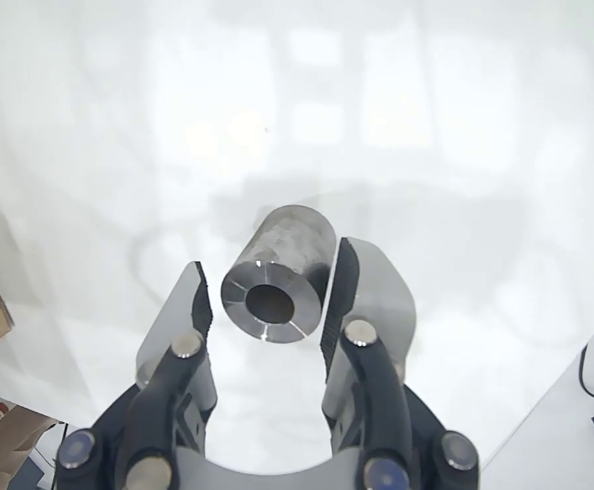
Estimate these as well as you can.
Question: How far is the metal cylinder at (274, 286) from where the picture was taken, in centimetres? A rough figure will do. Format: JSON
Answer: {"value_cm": 11}

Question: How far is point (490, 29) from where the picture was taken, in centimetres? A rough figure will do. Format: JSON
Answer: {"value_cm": 10}

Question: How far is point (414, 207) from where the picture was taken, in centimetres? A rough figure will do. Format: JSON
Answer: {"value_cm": 14}

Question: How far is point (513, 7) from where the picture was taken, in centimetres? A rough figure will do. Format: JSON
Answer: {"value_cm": 10}

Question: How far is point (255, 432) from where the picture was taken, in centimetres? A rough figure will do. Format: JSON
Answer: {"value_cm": 26}

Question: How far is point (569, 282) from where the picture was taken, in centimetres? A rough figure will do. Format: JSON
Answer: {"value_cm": 14}

